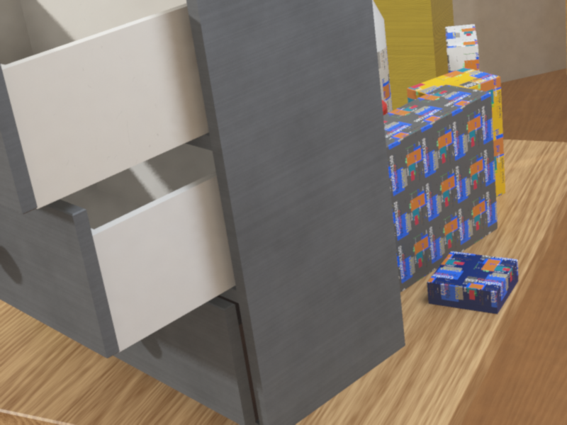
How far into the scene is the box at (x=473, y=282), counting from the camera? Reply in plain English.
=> I'd say 105.9 cm.
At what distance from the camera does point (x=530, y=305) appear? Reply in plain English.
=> 258.1 cm or so.
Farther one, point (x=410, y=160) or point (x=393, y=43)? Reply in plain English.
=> Point (x=393, y=43) is farther.
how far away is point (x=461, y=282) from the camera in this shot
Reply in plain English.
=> Somewhere near 106.1 cm.
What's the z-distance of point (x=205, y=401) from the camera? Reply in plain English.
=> Approximately 94.3 cm.
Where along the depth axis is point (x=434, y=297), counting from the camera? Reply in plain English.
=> Its depth is about 107.6 cm.
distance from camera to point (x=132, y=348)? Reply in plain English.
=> Its depth is about 100.9 cm.
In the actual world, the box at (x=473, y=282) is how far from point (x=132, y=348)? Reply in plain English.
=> 35.3 cm
